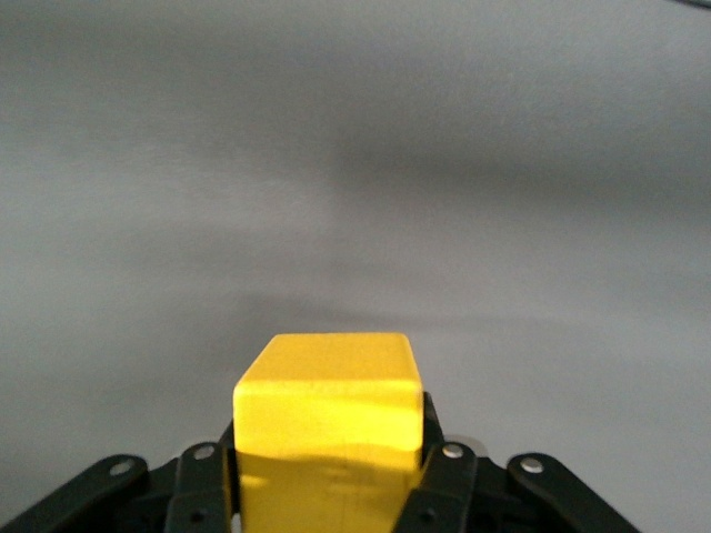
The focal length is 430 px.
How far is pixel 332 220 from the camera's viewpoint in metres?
0.300

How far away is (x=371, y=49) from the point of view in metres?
0.280

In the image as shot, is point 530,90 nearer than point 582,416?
Yes

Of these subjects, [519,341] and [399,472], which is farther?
[519,341]

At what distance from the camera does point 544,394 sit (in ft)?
1.041

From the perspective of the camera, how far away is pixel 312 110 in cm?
28.8

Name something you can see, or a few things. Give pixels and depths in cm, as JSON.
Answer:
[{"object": "block", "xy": [328, 405], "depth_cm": 10.9}]

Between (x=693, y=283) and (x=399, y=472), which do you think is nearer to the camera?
(x=399, y=472)

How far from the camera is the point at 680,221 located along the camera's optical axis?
0.958 feet

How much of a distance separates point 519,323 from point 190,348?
24.3 centimetres

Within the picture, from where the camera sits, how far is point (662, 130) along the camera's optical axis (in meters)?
0.282

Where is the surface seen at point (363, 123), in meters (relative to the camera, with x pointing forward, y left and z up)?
(0.288, -0.004, 0.097)

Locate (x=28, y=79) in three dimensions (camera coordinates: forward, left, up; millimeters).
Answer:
(292, 226, 130)

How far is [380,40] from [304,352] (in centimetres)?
22.8

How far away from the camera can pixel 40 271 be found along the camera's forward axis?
0.316 metres

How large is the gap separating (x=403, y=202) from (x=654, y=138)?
172 mm

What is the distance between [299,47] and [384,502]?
0.891ft

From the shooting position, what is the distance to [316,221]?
0.301m
